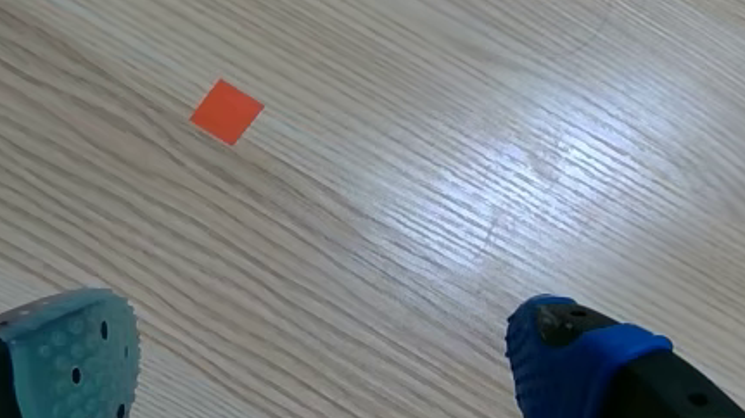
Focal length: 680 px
<question>To pick up the small orange-red square at (x=227, y=113), how wide is it across?
Options: 0.030m | 0.019m</question>
<answer>0.019m</answer>
